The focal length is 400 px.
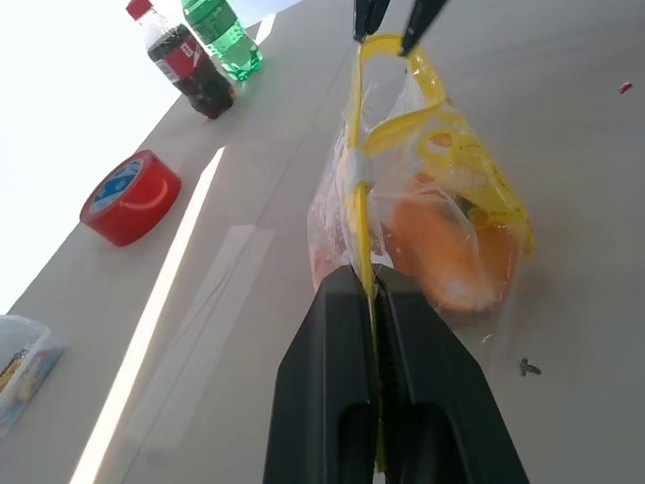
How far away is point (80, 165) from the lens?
2.565 feet

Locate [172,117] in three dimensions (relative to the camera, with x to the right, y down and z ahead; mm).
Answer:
(-248, -206, 668)

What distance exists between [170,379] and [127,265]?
19.6cm

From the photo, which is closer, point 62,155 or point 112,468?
point 112,468

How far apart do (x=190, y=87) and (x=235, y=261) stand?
1.010 feet

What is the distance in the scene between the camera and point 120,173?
493mm

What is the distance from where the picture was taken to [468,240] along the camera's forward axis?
0.166 m

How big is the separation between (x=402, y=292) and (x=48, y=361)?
1.342 feet

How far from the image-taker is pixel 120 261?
44.1cm

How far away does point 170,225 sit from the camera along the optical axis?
43.1 cm

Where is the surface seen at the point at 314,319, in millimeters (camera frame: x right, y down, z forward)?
(-1, 14, 74)

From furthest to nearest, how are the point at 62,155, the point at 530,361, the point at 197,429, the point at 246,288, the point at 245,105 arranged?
the point at 62,155 > the point at 245,105 > the point at 246,288 > the point at 197,429 > the point at 530,361

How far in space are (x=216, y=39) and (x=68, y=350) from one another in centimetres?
42.0

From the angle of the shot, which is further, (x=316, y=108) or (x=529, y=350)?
(x=316, y=108)

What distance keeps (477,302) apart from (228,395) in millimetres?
153

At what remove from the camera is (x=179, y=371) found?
0.899 feet

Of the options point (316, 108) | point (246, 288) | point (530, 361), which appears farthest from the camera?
point (316, 108)

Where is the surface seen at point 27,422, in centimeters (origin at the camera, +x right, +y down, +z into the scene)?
(-25.1, 15.3, 33.8)

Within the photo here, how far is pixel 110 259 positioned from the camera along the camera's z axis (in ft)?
1.511

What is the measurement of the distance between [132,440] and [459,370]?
10.41 inches

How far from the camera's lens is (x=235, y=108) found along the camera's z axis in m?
0.545

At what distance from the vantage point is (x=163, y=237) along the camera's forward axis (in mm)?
421
